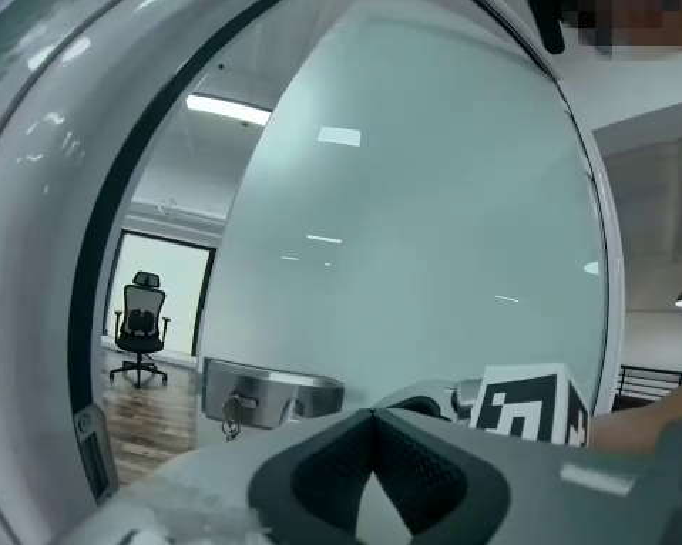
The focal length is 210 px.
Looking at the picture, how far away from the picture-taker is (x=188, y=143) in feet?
8.209

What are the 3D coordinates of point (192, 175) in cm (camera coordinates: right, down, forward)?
(-204.3, -136.3, 261.1)

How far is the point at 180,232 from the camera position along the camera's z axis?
8.749 ft

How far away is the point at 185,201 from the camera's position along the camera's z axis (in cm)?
256.5

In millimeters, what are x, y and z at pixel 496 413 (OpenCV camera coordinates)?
(95, 86, 96)

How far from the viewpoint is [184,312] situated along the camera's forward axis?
8.718ft

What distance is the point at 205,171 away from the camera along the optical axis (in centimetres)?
268.0

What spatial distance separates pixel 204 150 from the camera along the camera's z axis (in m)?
2.676

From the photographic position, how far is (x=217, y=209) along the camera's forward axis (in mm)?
2717

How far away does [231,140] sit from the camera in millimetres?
2617

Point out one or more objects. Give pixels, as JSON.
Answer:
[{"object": "lock plate", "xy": [265, 393]}]

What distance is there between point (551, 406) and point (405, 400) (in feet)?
0.521
